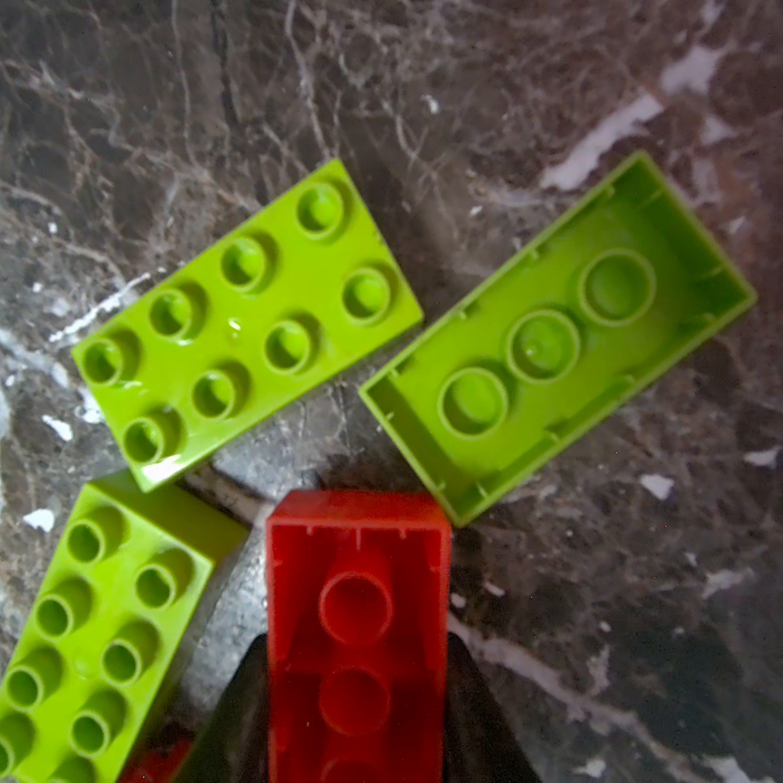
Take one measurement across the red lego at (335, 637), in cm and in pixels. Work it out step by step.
Physical span ~ 3.1 cm
Edges: (269, 637), (445, 637)
Span in the image = 445 - 269 = 176 px
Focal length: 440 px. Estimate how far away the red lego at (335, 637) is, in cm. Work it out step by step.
Distance from the camera = focal length * physical span / span in the image = 440 * 3.1 / 176 = 7.8 cm
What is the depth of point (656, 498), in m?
0.092
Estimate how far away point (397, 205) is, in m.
0.096
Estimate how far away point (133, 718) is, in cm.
9.0
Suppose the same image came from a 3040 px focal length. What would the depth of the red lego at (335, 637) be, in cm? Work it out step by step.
Distance from the camera = focal length * physical span / span in the image = 3040 * 3.1 / 176 = 53.5 cm
